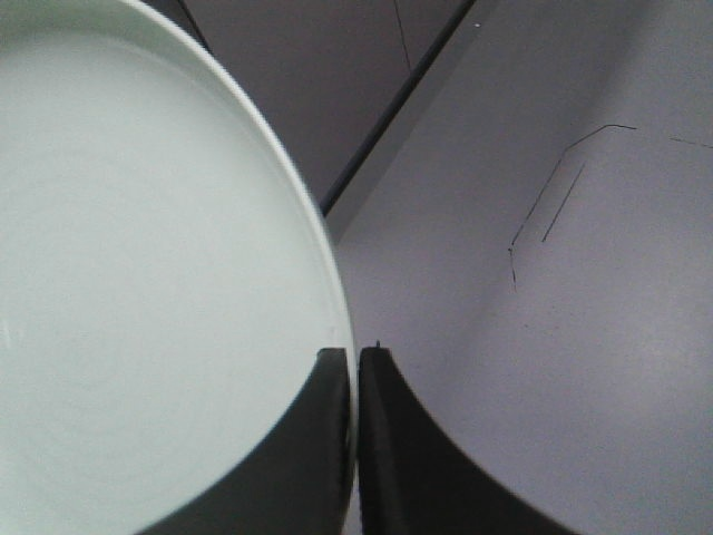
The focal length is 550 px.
Operator: which one closer to camera, the plate @ (145,291) or pixel (595,453)?
Robot: plate @ (145,291)
Operator: which one closer to camera, pixel (647,300) or pixel (381,361)?
Robot: pixel (381,361)
Operator: which one closer to camera, pixel (40,67) or pixel (676,208)?
Robot: pixel (40,67)
Operator: which one closer to camera, pixel (428,509) or pixel (404,400)?
Robot: pixel (428,509)
Operator: Measure how far pixel (381,361) and the plate @ (145,291) are from each other. Use mm. Number only.
Robot: 84
Operator: How far off is pixel (595,453) from pixel (404,400) in mm? Number only.
Robot: 1069
Operator: So how far is pixel (428,509) from pixel (647,300) in mm? Number only.
Robot: 1248
Operator: For the log: distance between pixel (676,208) and pixel (40,67) in mm? Number only.
Robot: 1377
